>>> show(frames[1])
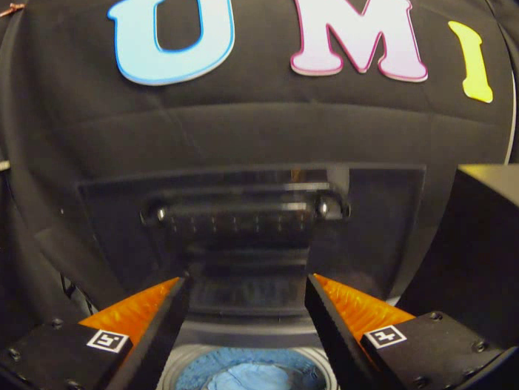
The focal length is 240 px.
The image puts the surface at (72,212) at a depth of 59.9 centimeters.
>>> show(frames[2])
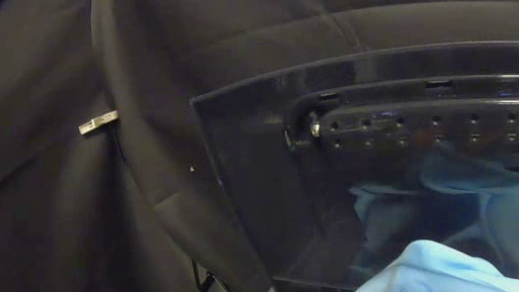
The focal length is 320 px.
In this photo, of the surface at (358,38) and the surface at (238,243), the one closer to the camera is the surface at (358,38).
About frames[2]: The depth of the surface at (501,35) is 34.7 centimeters.
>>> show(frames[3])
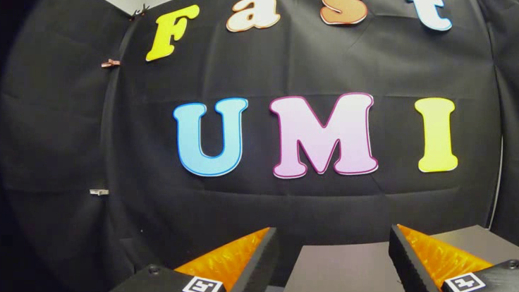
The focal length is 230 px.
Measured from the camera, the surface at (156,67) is 103.0 centimeters away.
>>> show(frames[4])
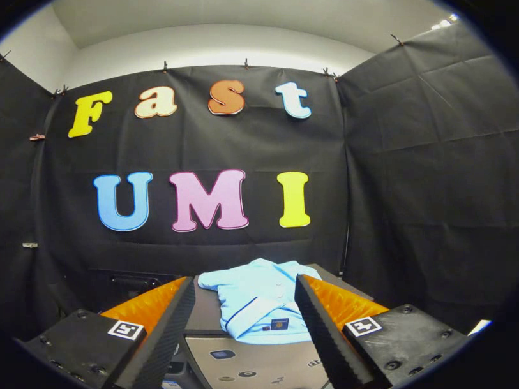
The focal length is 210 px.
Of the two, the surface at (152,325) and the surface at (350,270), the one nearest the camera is the surface at (152,325).
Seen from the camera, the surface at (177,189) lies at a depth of 93.5 centimeters.
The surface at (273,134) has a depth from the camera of 106.2 centimeters.
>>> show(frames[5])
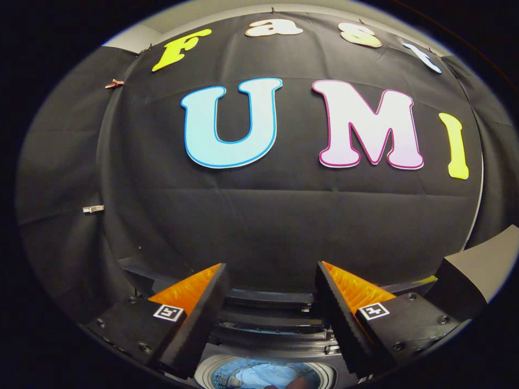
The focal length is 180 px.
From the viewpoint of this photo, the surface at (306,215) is 47.5 centimeters away.
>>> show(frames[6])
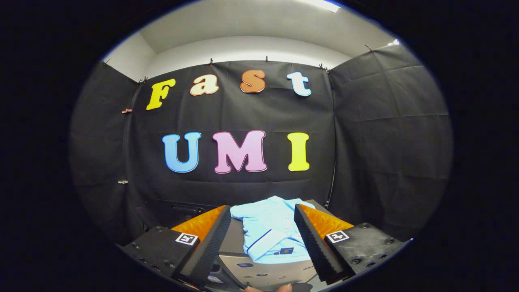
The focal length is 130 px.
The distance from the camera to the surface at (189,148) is 84.5 centimeters.
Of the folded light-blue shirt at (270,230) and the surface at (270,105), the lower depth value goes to the folded light-blue shirt at (270,230).
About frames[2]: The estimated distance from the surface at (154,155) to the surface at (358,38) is 62.5 centimeters.
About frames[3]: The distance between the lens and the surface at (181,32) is 101.8 centimeters.
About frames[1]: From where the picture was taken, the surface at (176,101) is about 47.2 centimeters away.
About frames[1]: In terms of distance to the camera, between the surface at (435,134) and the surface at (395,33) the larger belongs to the surface at (435,134).
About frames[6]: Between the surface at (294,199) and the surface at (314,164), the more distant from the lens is the surface at (314,164).
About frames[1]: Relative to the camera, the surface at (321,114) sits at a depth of 49.3 centimeters.
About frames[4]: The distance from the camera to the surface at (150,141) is 93.7 centimeters.
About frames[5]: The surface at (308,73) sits 41.5 centimeters from the camera.
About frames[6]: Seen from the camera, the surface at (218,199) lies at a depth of 84.9 centimeters.
